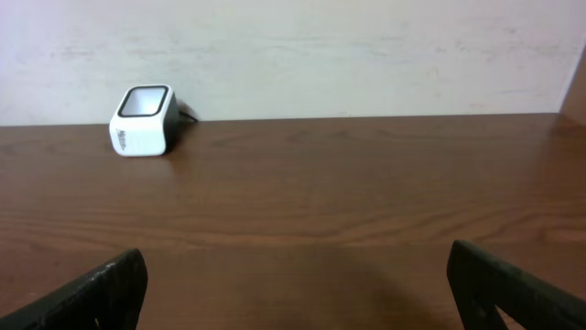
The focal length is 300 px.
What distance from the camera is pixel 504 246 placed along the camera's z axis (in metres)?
0.305

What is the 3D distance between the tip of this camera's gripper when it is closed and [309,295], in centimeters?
19.0

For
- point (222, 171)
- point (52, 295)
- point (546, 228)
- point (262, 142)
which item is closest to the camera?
point (52, 295)

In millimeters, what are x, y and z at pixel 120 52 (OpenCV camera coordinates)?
(-316, -206, 548)

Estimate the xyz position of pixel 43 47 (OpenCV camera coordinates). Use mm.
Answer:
(-458, -216, 545)

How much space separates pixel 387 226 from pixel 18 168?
57.1 centimetres

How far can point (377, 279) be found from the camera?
27.8 cm

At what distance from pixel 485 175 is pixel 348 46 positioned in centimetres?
31.3

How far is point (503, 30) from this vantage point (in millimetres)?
527

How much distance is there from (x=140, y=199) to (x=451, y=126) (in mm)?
542

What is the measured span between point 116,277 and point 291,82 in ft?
1.747

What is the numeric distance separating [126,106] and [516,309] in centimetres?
55.5

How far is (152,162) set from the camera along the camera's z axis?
1.560 feet

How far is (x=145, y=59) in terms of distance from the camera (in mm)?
555

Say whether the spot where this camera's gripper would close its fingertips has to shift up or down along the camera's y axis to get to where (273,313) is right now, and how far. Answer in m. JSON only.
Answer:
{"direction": "down", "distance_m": 0.093}

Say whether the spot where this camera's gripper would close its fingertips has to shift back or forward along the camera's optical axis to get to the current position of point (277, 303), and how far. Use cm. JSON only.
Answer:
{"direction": "forward", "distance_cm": 16.5}

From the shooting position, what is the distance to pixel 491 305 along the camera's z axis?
0.259 feet

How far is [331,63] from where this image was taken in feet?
1.826

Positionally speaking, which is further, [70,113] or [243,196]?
[70,113]

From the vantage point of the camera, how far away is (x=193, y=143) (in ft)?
1.743

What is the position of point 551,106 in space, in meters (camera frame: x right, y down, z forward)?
(0.530, -0.115, 0.596)

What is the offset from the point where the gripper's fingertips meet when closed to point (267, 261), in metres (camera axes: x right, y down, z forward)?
(-0.022, 0.064, 0.204)

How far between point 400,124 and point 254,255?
0.401m

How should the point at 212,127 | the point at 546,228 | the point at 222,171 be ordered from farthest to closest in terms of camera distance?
the point at 212,127, the point at 222,171, the point at 546,228

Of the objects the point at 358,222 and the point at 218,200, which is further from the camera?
the point at 218,200

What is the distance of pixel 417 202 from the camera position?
0.370 m

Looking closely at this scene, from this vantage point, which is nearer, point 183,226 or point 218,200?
point 183,226
